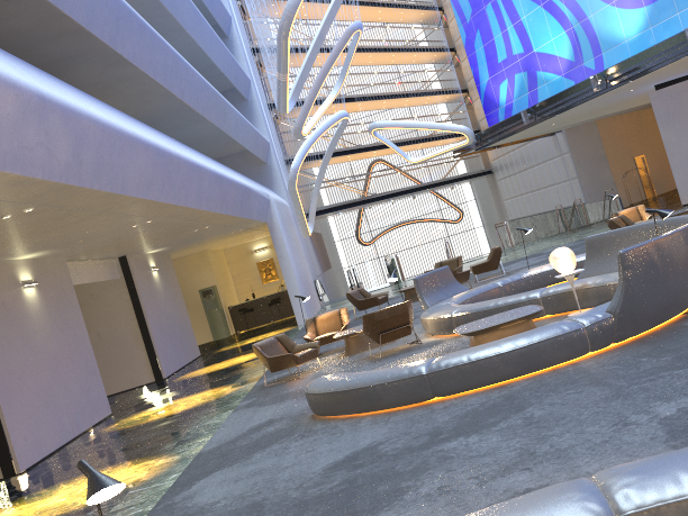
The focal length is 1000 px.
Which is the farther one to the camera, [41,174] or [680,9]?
[680,9]

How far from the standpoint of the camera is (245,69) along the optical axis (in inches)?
1532

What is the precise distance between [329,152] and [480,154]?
2568 cm

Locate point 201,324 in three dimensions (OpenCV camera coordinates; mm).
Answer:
(-5529, 2575, 39089)

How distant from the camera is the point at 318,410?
470 inches

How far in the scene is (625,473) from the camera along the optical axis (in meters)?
4.77

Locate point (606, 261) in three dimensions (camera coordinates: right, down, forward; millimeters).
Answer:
(3881, 49, 14619)

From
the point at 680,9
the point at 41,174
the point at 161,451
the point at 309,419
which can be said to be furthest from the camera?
the point at 680,9

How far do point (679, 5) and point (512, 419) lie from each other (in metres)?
22.1

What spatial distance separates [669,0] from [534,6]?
25.0 ft

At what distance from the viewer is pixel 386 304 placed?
29.3 m

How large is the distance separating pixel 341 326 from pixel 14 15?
8595 mm

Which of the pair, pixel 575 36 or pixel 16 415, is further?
pixel 575 36

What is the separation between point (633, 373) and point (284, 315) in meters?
30.3

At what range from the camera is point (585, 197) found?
45578 millimetres

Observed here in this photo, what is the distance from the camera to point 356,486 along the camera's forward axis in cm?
809

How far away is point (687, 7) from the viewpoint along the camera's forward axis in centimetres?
2724

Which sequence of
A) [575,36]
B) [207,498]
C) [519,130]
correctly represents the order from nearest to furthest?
[207,498]
[575,36]
[519,130]

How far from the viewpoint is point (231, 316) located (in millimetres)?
38970

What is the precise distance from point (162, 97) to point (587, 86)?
13383 mm

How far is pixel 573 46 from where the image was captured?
33.3m

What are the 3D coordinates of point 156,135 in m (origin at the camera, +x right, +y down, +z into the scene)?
(-3.17, -2.08, 16.94)

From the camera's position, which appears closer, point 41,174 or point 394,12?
point 41,174
